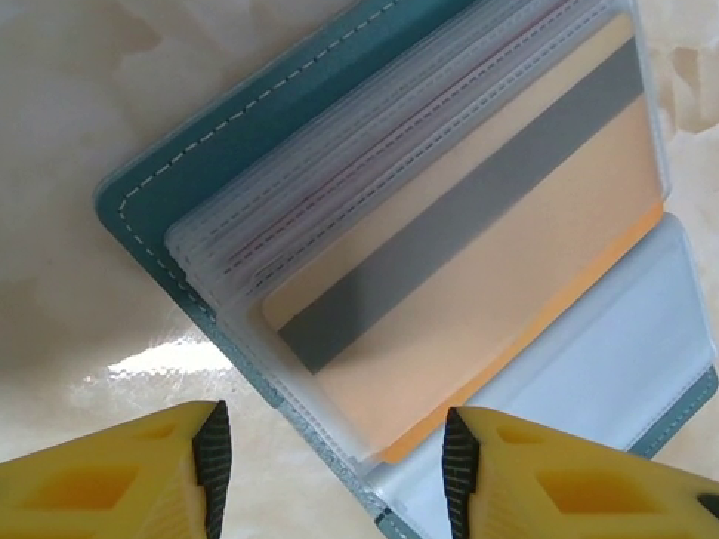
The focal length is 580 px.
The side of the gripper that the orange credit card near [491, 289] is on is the right.
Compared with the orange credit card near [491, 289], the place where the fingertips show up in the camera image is lower.
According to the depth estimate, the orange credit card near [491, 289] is 11.4 centimeters from the camera.
